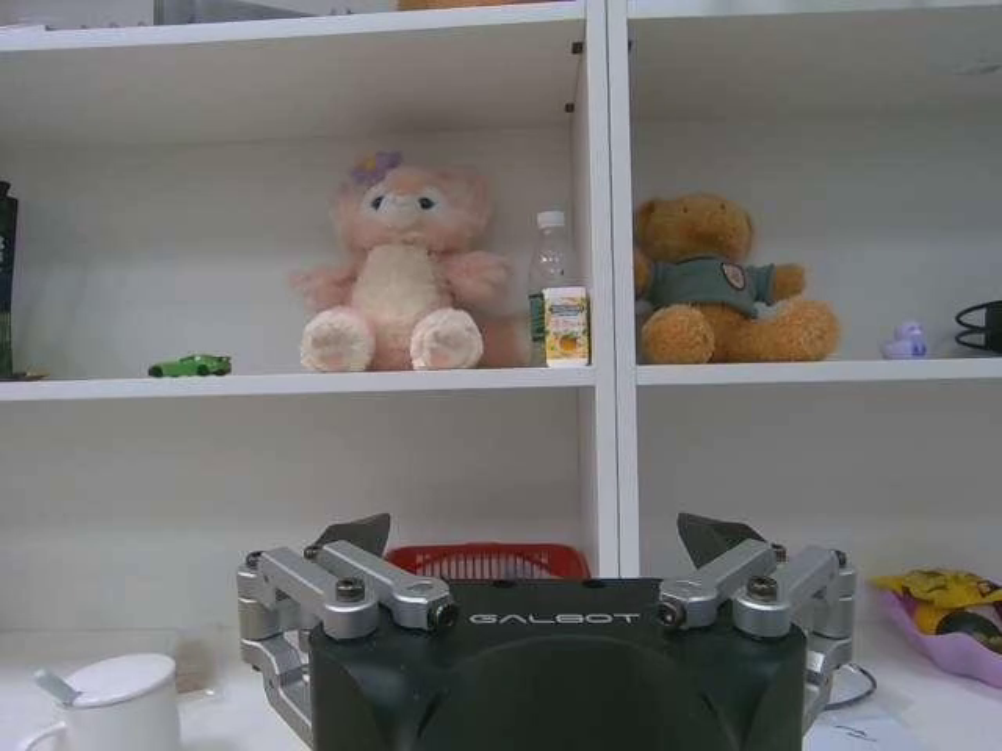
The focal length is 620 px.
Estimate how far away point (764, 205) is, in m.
0.807
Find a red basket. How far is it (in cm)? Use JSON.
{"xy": [475, 559], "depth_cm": 81.2}
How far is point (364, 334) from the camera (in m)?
0.617
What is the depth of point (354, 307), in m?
0.689
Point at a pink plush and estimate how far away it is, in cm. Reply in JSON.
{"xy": [395, 312], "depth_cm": 67.3}
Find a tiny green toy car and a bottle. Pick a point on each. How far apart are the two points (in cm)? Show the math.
Tiny green toy car: pixel (196, 363), depth ≈ 63.5 cm
Bottle: pixel (558, 298), depth ≈ 61.3 cm
Difference in the image plane ≈ 37.8 cm
Depth difference = 63.5 - 61.3 = 2.2 cm
Straight-line distance = sqrt(difference in the image plane^2 + depth difference^2) = sqrt(37.8^2 + 2.2^2) = 37.9 cm
